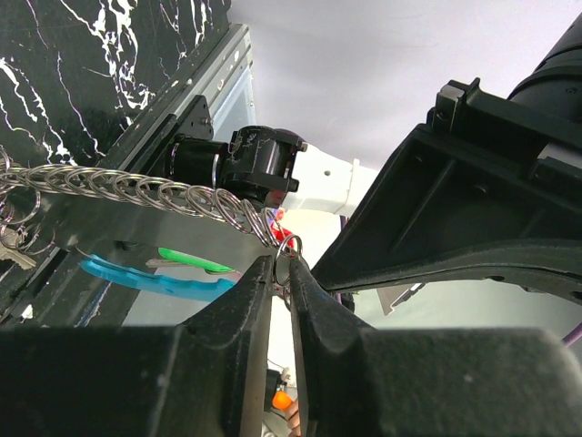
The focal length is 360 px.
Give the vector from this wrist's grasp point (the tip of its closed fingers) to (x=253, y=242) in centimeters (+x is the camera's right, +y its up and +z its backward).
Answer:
(-1.3, 0.8, -2.1)

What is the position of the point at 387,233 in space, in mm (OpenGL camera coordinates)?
(46, -5, -159)

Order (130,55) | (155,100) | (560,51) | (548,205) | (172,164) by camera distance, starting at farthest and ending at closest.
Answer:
1. (172,164)
2. (155,100)
3. (130,55)
4. (560,51)
5. (548,205)

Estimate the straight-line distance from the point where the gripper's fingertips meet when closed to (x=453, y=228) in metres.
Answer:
0.076

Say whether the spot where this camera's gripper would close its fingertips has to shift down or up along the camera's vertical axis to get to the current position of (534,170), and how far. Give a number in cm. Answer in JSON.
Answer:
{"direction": "up", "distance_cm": 3.7}

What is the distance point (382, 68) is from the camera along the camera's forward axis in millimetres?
577

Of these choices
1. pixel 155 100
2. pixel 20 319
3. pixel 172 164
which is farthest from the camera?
pixel 172 164

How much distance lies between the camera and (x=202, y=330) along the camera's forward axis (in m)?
0.072

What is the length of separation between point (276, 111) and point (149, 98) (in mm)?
359

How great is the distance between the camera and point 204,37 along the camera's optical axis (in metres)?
0.455

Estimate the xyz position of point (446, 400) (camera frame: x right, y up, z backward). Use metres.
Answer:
(0.014, -0.015, -0.030)

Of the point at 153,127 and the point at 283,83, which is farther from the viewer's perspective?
the point at 283,83

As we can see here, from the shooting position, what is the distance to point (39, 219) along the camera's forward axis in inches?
9.34

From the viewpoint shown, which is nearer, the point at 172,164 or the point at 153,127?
the point at 153,127

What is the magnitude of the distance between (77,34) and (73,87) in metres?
0.040

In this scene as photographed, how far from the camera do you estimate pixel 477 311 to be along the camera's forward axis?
2683 millimetres

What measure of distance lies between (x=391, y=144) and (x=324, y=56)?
0.213 m

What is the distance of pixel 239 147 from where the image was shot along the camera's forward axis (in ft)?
1.231

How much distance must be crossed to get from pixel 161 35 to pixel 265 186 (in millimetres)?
191

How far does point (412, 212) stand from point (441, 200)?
0.044ft

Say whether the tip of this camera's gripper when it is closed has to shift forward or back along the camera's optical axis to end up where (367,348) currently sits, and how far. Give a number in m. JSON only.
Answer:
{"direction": "back", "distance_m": 0.113}

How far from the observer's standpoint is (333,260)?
162 mm

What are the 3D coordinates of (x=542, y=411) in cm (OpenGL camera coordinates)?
(2.2, -1.6, -2.9)

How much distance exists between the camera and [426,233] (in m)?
0.154

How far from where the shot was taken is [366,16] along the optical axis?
20.53 inches

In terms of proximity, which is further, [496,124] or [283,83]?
[283,83]

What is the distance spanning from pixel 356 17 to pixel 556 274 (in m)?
0.501
